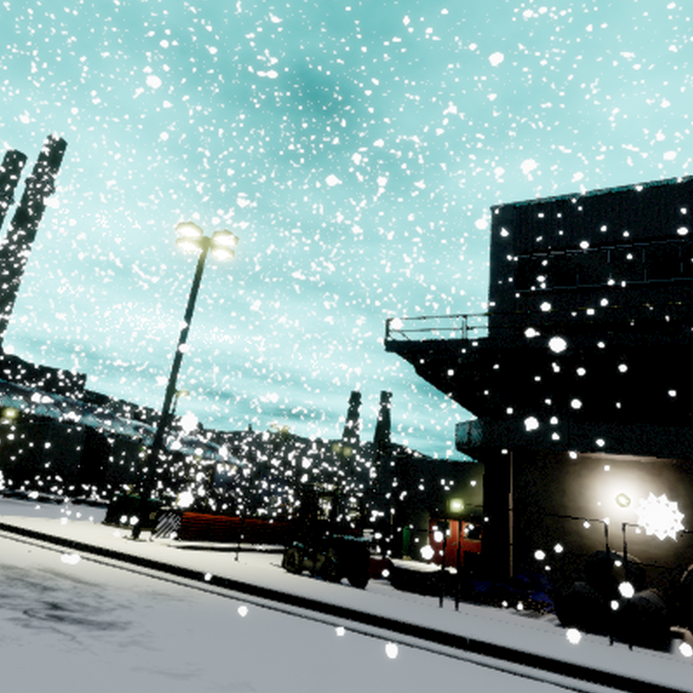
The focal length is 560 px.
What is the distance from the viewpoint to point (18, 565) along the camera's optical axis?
11.3m

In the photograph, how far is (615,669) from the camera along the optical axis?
862 centimetres

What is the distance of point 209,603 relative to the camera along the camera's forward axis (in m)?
10.4

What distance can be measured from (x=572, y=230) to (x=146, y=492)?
18.5 m

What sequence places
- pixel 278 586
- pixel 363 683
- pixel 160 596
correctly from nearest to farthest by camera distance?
pixel 363 683, pixel 160 596, pixel 278 586

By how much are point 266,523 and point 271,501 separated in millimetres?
56174

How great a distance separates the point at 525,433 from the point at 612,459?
2.90m

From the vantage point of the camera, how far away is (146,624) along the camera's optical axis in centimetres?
816

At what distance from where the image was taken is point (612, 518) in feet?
63.0

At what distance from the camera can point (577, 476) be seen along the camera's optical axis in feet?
65.6

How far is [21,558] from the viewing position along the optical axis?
39.8ft

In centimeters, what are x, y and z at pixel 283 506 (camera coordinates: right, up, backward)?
(-793, -1946, -7183)

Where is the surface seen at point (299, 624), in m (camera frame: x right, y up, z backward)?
(-0.81, -4.57, -9.87)

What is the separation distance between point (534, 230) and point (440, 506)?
49.1 ft

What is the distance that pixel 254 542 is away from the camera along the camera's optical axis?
22130 mm

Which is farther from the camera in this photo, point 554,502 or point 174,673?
point 554,502

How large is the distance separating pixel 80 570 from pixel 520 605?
9898 millimetres

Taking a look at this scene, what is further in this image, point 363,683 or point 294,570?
point 294,570

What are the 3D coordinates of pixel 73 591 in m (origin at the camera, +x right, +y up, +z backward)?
(-4.56, -4.02, -9.61)

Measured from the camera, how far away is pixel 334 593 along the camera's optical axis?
12.2 meters

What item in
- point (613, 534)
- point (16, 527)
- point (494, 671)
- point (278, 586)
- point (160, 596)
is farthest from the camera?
point (613, 534)

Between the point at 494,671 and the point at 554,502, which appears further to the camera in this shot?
the point at 554,502

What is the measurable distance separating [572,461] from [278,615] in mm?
13391
